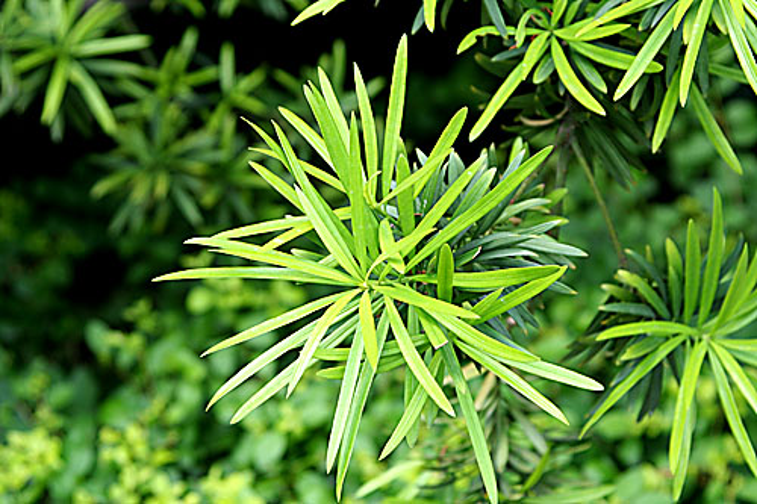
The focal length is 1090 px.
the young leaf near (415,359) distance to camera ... 42.4 cm
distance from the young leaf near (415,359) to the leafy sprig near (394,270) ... 4.4 cm
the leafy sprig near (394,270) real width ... 16.8 cm
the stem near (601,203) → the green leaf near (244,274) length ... 21.0 cm
